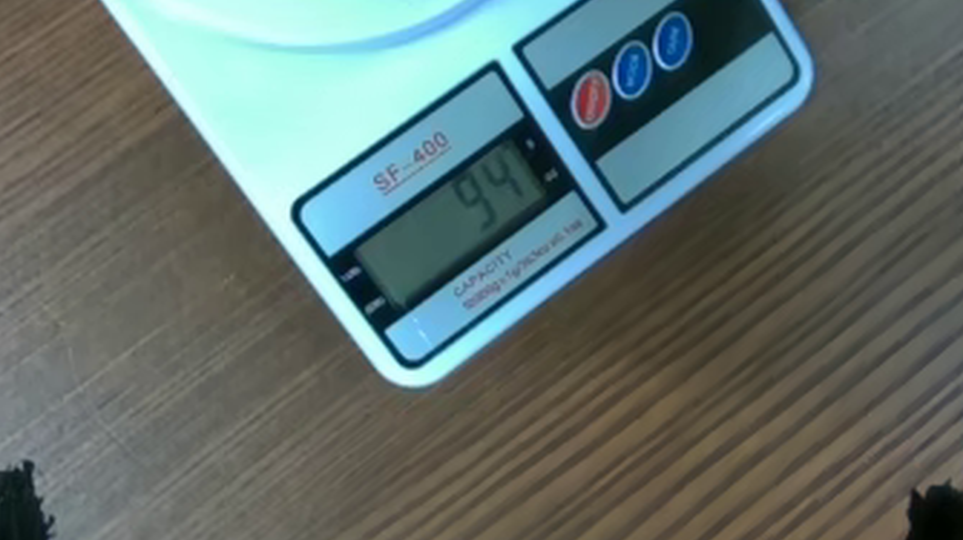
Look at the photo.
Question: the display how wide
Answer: 19 millimeters.

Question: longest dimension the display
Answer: 51 millimeters.

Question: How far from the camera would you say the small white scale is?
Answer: 252 millimeters.

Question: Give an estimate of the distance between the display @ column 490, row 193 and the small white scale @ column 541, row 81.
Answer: 33 millimeters.

